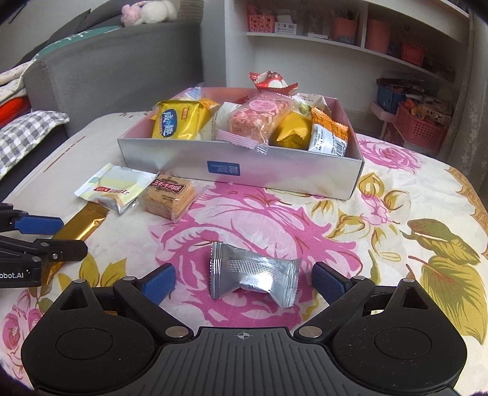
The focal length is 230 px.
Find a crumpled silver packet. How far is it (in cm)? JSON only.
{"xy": [253, 274], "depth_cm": 13.1}
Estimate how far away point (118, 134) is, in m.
0.320
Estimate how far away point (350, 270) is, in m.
0.152
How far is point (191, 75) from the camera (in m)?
0.879
